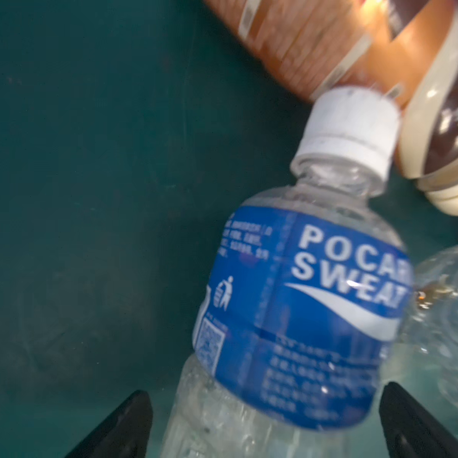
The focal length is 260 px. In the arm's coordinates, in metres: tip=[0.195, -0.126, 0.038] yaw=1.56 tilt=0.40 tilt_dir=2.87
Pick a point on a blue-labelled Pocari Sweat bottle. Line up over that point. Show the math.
Blue-labelled Pocari Sweat bottle: pixel (299, 302)
Where the gripper would land: (251, 361)
Error right in the image ~ 0.007 m
Error up in the image ~ 0.042 m
Image right, in the arm's axes = (cos(yaw), sin(yaw)) = (cos(1.56), sin(1.56)) = (0.011, 1.000)
Image up, in the arm's axes = (-sin(yaw), cos(yaw)) = (-1.000, 0.011)
Move = error right * image right + error up * image up = 0.007 * (0.011, 1.000) + 0.042 * (-1.000, 0.011) = (-0.042, 0.007) m
Goal = tip + move = (0.195, -0.126) + (-0.042, 0.007) = (0.153, -0.119) m
Distance to move = sqrt((-0.042)**2 + 0.007**2) = 0.043 m
Already lined up (within 0.02 m)? 0.043 >= 0.02, so no
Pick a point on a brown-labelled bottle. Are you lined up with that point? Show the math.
Brown-labelled bottle: pixel (455, 131)
Where the gripper would land: (251, 361)
Error right in the image ~ 0.067 m
Error up in the image ~ 0.089 m
Image right, in the arm's axes = (cos(yaw), sin(yaw)) = (cos(1.56), sin(1.56)) = (0.011, 1.000)
Image up, in the arm's axes = (-sin(yaw), cos(yaw)) = (-1.000, 0.011)
Move = error right * image right + error up * image up = 0.067 * (0.011, 1.000) + 0.089 * (-1.000, 0.011) = (-0.088, 0.068) m
Goal = tip + move = (0.195, -0.126) + (-0.088, 0.068) = (0.107, -0.058) m
Distance to move = sqrt((-0.088)**2 + 0.068**2) = 0.111 m
Lined up (within 0.02 m)? 0.111 >= 0.02, so no
